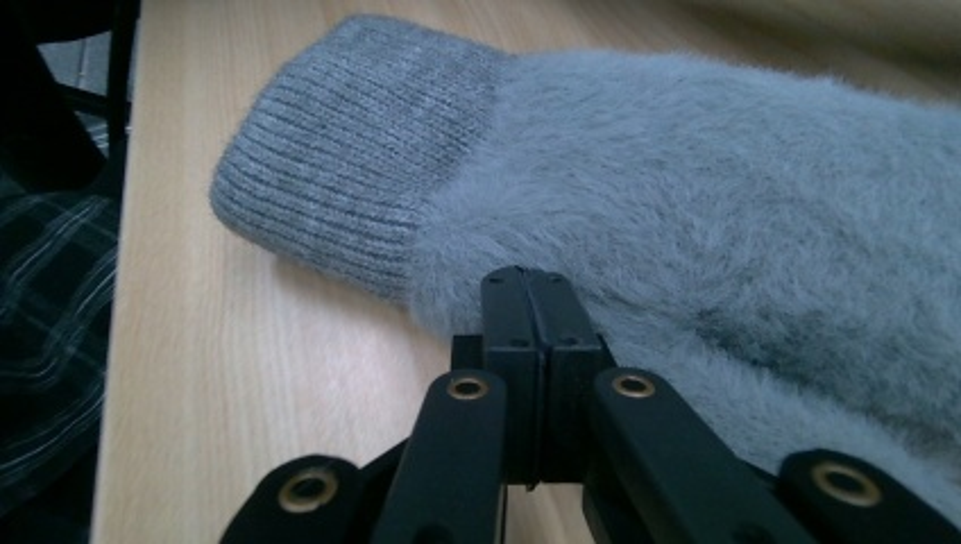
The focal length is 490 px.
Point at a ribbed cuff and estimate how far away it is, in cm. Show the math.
Location: (366, 123)
Opposite edges: (262, 91), (446, 180)
Apparent span = sqrt((446 - 262)^2 + (180 - 91)^2) = 204 px
True span: about 5.1 cm
Distance from the camera = focal length * true span / apparent span = 490 * 5.1 / 204 = 12.2 cm
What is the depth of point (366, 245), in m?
0.111
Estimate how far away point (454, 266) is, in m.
0.102
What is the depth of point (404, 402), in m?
0.120
